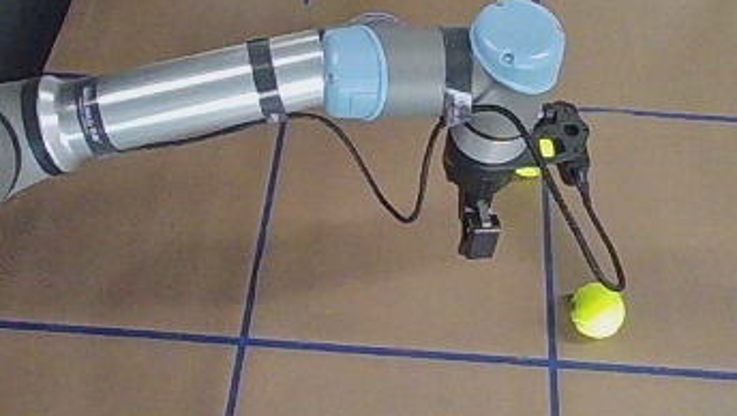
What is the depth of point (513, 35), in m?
0.62
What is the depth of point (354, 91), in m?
0.62
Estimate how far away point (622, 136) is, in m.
1.21
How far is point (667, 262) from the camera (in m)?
1.08
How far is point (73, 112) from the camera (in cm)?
72.3
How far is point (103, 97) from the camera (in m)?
0.73
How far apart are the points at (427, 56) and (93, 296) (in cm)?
67.1
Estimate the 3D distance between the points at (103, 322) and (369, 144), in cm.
44.1
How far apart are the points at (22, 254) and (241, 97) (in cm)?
54.9
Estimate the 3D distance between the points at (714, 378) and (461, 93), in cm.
60.9
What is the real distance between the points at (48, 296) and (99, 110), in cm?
45.2
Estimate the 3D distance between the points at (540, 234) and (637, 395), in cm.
24.2
